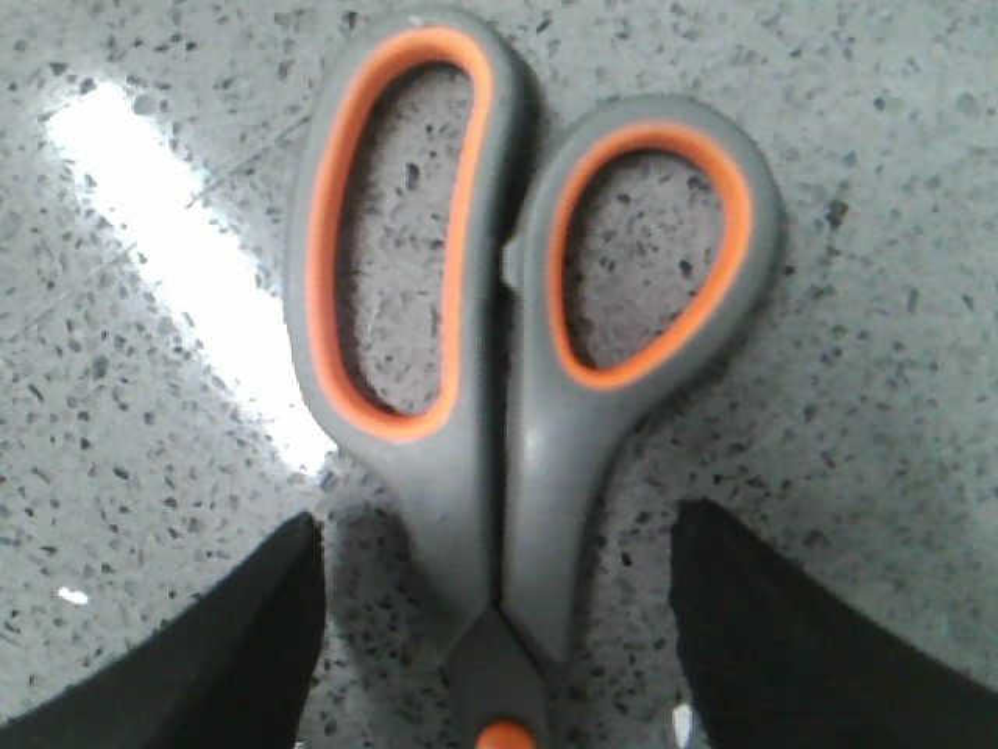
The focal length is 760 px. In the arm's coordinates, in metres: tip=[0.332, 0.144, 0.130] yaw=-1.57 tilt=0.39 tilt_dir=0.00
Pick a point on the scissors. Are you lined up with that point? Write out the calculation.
Scissors: at (493, 472)
Going straight down, the gripper lands at: (508, 555)
Error right in the image ≈ -0.002 m
Error up in the image ≈ 0.013 m
Image right, in the arm's axes = (cos(yaw), sin(yaw)) = (cos(-1.57), sin(-1.57)) = (0.001, -1.000)
Image up, in the arm's axes = (-sin(yaw), cos(yaw)) = (1.000, 0.001)
Move = error right × image right + error up × image up = -0.002 × (0.001, -1.000) + 0.013 × (1.000, 0.001) = (0.013, 0.002) m
New position = tip + move = (0.332, 0.144) + (0.013, 0.002) = (0.345, 0.146) m
Length of the move = √(0.013² + 0.002²) = 0.013 m
Lined up (within 0.02 m)? 0.013 < 0.02, so yes
